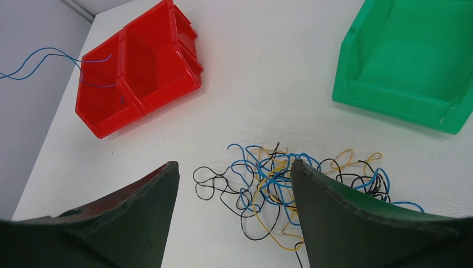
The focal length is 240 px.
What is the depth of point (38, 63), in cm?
66.8
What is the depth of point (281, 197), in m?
0.299
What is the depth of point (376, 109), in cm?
25.8
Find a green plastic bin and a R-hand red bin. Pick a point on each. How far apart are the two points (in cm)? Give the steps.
Green plastic bin: pixel (404, 77), depth ≈ 28.0 cm
R-hand red bin: pixel (153, 68), depth ≈ 49.0 cm
Gap in the image plane ≈ 37.4 cm
Depth gap = 49.0 − 28.0 = 21.0 cm
Distance = √(gap in the image plane² + depth gap²) = √(37.4² + 21.0²) = 42.9 cm
